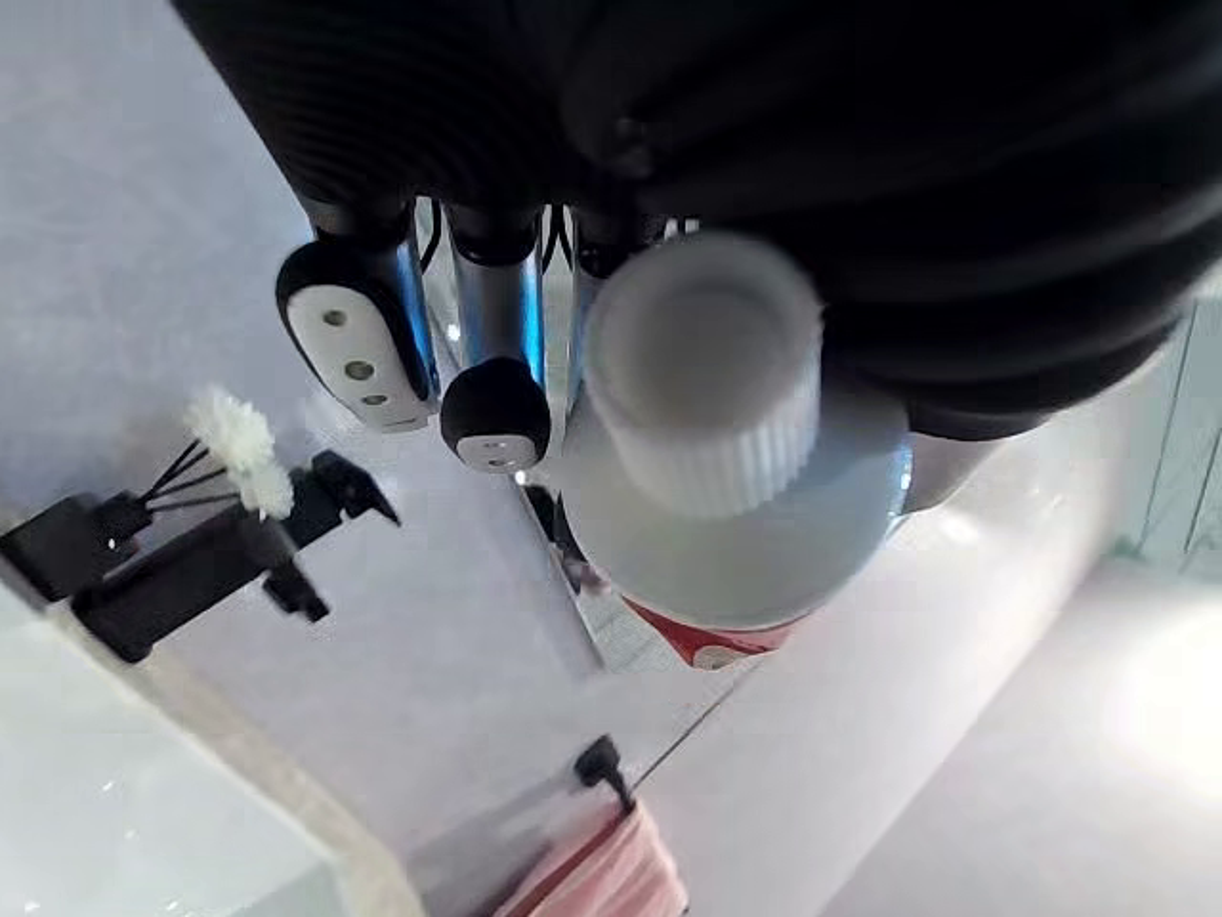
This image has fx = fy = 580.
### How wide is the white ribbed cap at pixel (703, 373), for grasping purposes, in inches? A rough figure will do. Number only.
1

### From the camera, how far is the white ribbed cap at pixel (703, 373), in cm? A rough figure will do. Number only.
6

